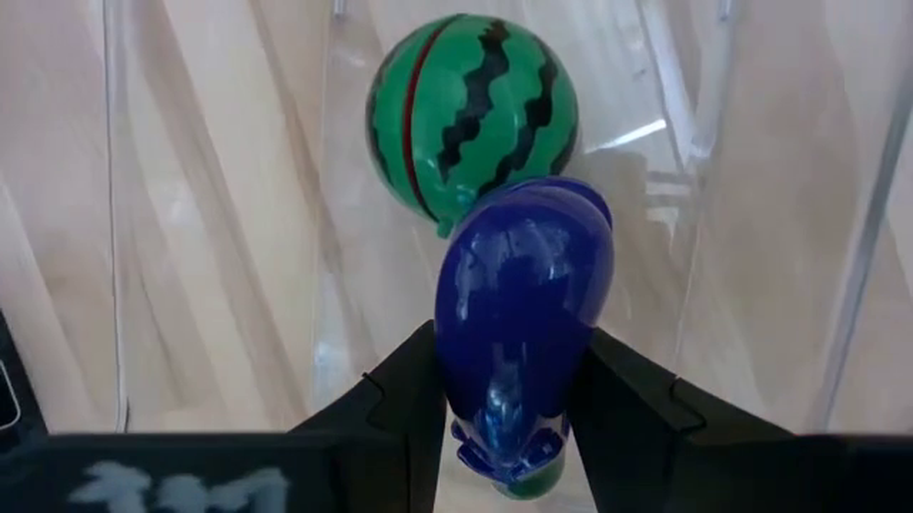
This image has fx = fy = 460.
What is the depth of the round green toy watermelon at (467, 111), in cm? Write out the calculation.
True size ≈ 5.7 cm
Opposite edges: (375, 163), (558, 61)
Size in the image = √((558 − 375)² + (163 − 61)²) = 210 px
Depth = focal length × true size / size in the image = 460 × 5.7 / 210 = 12.5 cm
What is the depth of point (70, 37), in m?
0.222
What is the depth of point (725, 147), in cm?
15.2
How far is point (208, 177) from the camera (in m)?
0.212
